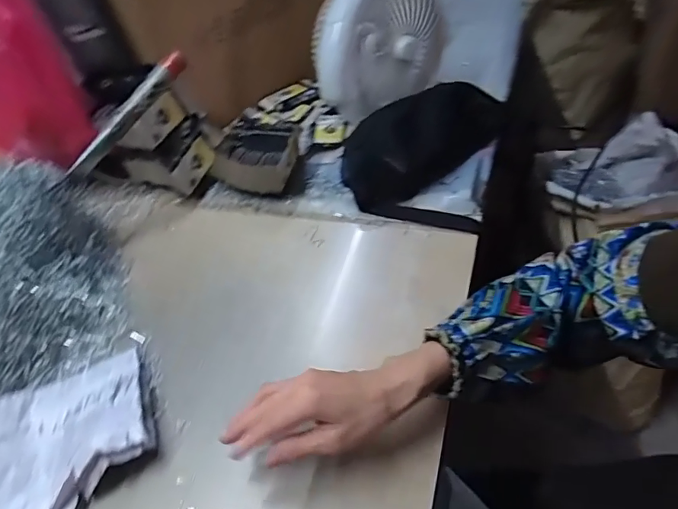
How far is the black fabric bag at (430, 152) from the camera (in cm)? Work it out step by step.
Opposite edges: (354, 199), (502, 102)
Physical span ≈ 25.1 cm
Span in pixels = sqrt((502 - 354)^2 + (199 - 102)^2) = 177 px
Focal length ≈ 480 px
Distance from the camera = focal length * physical span / span in pixels = 480 * 25.1 / 177 = 68.1 cm
